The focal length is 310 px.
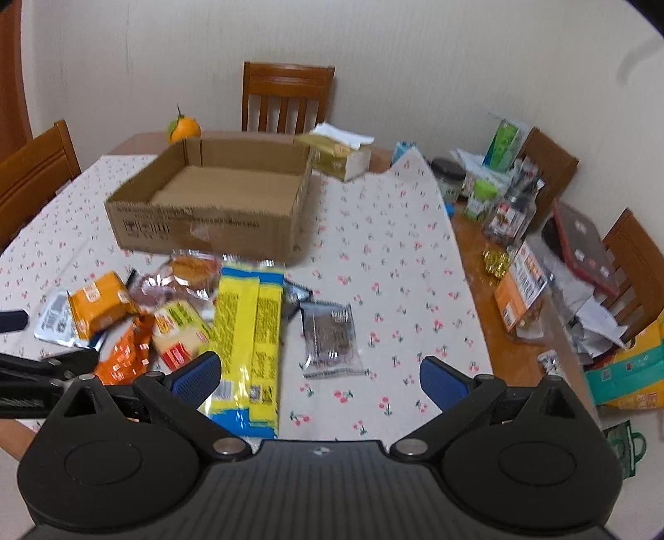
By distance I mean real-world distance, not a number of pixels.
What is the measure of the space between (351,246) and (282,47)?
1.160 metres

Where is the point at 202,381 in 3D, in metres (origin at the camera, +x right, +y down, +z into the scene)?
(-0.046, 0.038, 0.111)

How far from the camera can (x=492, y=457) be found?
4.7 cm

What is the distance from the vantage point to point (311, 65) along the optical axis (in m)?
1.099

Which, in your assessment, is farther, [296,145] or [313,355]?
[296,145]

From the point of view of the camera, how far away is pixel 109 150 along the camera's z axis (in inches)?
53.97

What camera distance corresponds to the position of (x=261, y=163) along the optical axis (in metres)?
0.538

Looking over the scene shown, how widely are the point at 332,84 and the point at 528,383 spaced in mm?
1338

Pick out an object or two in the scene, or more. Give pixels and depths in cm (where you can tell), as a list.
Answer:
- dark clear packet [330, 335]
- cardboard box [208, 224]: 34.2 cm

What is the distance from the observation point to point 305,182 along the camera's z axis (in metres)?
0.422

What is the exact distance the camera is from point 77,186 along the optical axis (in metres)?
0.492

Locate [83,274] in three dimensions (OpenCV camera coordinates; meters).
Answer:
(-0.332, -0.015, 0.337)

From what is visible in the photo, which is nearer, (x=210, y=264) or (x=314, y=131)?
(x=210, y=264)

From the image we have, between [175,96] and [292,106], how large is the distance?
60.3 centimetres

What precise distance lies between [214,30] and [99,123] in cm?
87.0

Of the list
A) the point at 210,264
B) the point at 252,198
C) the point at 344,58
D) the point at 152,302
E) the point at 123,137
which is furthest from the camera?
the point at 123,137

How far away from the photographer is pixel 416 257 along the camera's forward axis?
44.0 cm

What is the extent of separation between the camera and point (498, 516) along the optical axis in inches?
1.29
